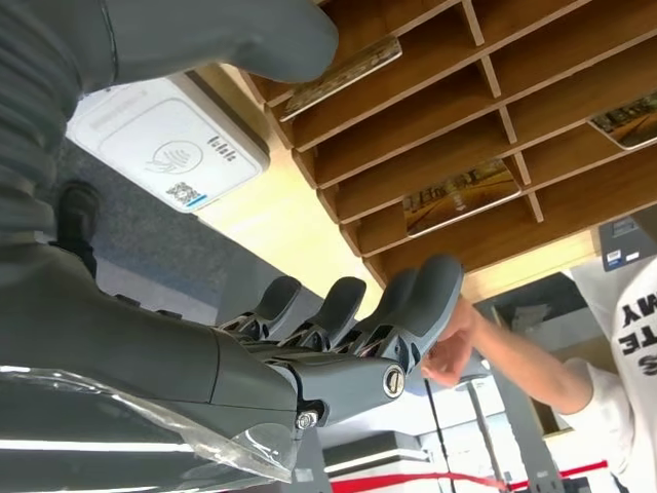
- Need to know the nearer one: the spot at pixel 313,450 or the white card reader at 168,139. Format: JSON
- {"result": "white card reader at 168,139"}
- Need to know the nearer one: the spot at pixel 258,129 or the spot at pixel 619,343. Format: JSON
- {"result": "spot at pixel 258,129"}
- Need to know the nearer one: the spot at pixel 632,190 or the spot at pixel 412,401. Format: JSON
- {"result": "spot at pixel 632,190"}
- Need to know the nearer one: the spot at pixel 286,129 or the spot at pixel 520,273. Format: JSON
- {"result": "spot at pixel 286,129"}
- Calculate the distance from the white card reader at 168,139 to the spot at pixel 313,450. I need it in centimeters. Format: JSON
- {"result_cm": 103.1}
